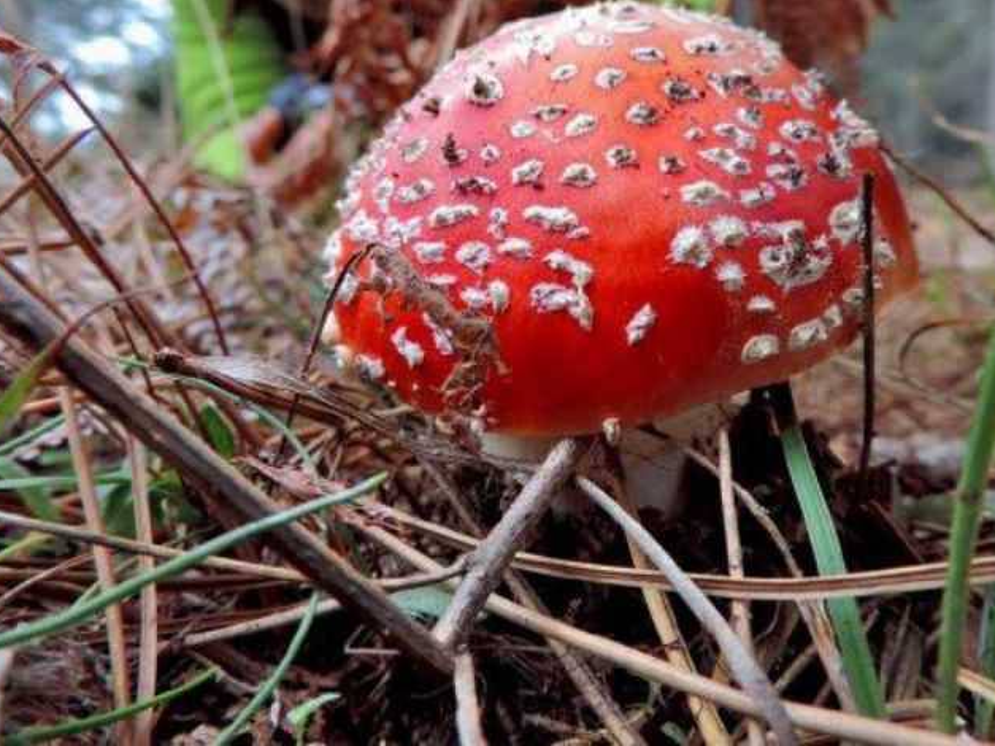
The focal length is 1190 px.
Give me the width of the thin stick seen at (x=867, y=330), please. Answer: 2 millimeters.
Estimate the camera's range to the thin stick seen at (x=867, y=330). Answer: 186 millimeters.
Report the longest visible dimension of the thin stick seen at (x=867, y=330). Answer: 51 millimeters.
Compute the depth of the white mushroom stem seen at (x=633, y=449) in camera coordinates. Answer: 215 millimeters.
